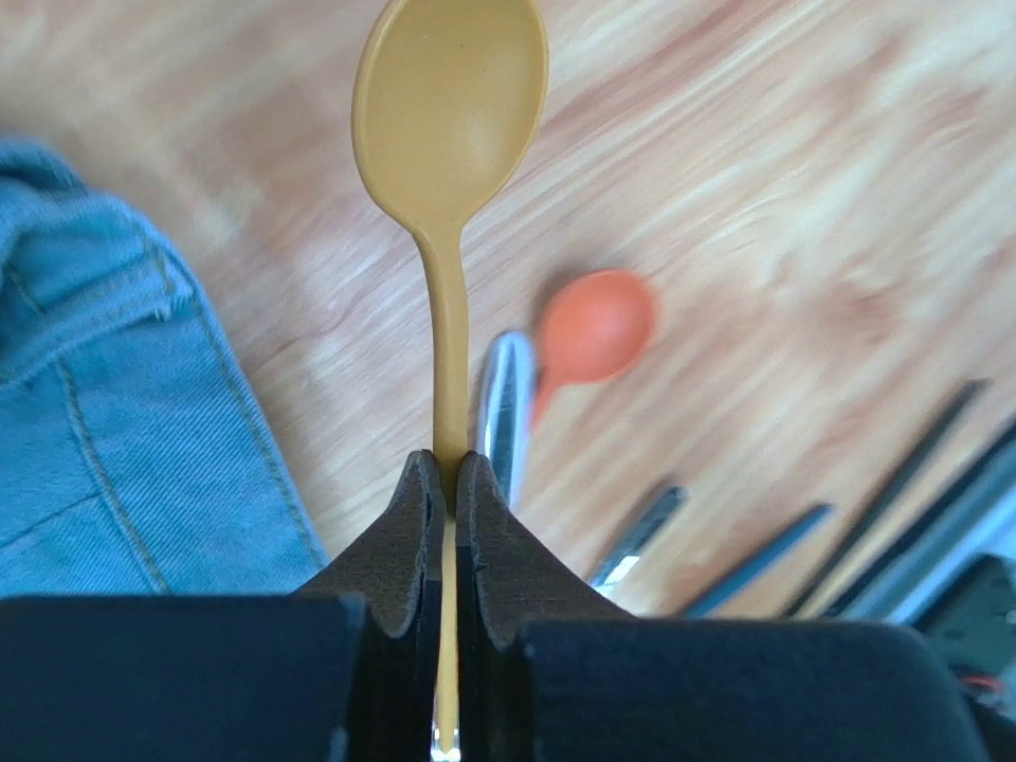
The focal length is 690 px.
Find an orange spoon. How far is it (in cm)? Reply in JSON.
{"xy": [598, 324], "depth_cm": 23.9}
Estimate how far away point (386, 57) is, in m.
0.11
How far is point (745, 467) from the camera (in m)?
0.29
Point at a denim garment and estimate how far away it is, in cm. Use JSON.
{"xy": [24, 448], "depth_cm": 16.7}
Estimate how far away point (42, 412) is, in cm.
16.9
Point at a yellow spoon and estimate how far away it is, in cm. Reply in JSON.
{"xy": [448, 98], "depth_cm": 12.0}
